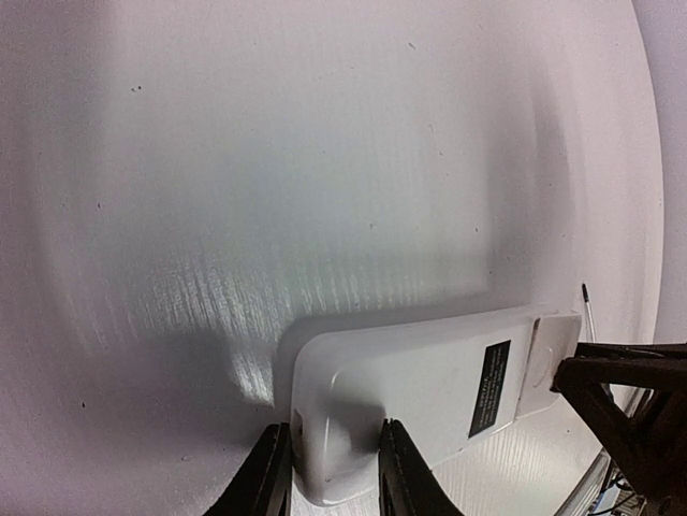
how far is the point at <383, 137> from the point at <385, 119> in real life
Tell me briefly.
0.2 inches or so.
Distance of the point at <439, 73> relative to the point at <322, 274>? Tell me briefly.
Estimated: 3.3 inches.
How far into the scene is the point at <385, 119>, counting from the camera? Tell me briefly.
4.2 inches, roughly.
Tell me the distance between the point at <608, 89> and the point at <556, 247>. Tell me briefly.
7.3 inches or so.
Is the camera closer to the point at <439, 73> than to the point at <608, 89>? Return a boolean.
true
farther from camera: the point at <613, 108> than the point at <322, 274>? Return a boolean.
true
